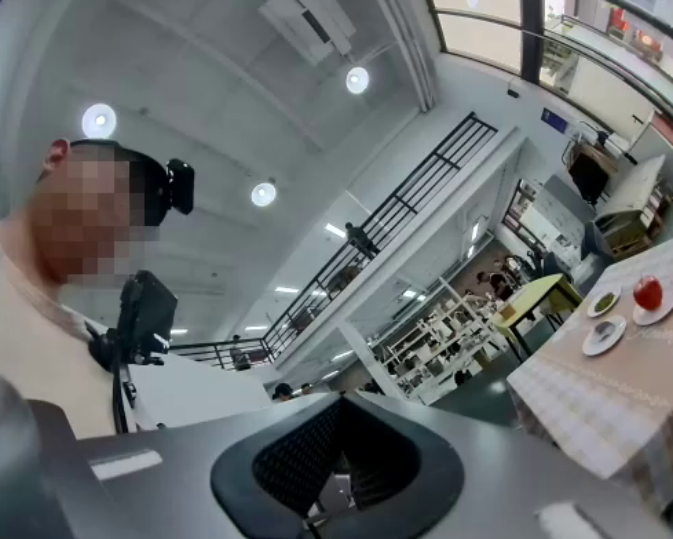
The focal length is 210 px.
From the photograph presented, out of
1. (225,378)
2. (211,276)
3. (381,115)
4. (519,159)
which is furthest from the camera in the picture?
(211,276)

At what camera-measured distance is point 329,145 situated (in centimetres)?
519.3

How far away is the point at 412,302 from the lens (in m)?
6.354

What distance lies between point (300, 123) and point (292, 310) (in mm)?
4841

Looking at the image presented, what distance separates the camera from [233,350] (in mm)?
5052

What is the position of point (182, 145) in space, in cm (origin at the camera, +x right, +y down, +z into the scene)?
(-317.5, -263.7, 348.1)

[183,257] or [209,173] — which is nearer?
[209,173]

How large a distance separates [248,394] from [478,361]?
13.493 ft

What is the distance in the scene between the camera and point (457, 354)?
3599mm

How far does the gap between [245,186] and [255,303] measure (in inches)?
153.48

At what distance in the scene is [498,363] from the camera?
2.701 meters

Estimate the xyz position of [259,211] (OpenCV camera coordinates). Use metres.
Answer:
(-2.081, -1.589, 5.433)

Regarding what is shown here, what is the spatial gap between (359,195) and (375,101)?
103.47 inches

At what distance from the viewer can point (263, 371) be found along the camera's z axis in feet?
16.259

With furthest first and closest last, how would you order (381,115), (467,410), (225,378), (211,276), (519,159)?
(211,276) → (381,115) → (519,159) → (225,378) → (467,410)

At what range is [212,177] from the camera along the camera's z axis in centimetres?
425.0

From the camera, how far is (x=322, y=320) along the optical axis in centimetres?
475.9

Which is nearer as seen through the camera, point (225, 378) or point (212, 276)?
point (225, 378)

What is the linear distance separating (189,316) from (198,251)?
2.577 m

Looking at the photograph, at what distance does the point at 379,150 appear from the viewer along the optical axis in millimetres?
5142

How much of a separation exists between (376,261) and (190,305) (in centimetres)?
592.6

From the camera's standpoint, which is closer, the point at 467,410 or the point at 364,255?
the point at 467,410

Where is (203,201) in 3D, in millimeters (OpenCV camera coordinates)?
(-3177, -1666, 4454)
